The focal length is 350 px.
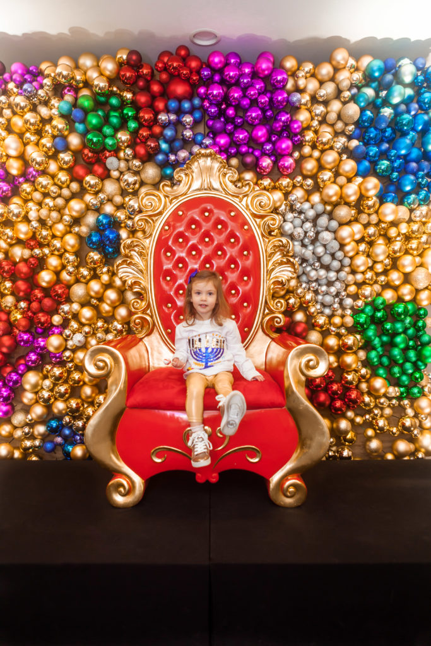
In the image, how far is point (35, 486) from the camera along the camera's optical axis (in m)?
1.88

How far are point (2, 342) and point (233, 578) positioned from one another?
1.98 m

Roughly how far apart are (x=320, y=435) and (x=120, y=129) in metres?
2.30

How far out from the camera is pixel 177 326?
1.98 m

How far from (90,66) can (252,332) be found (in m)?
1.99

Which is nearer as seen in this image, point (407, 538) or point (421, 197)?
point (407, 538)

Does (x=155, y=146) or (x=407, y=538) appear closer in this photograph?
(x=407, y=538)

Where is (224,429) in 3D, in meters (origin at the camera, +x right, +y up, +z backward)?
(0.04, -0.46, -1.49)

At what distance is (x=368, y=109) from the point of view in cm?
228

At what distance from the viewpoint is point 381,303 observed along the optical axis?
231 centimetres

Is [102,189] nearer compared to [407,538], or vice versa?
[407,538]

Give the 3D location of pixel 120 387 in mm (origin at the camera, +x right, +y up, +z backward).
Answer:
(-450, -305, -1662)

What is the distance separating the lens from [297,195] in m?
2.28

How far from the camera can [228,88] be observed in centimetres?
228

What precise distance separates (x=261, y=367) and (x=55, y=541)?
1.32 metres

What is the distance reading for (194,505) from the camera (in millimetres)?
1687

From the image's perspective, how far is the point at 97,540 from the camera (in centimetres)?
146

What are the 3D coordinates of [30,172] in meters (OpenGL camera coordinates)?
(-1.21, 0.98, -2.28)

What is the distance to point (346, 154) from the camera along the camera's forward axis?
2.32 m

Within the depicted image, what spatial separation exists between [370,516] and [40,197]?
2.64 m

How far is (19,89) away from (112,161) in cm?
76
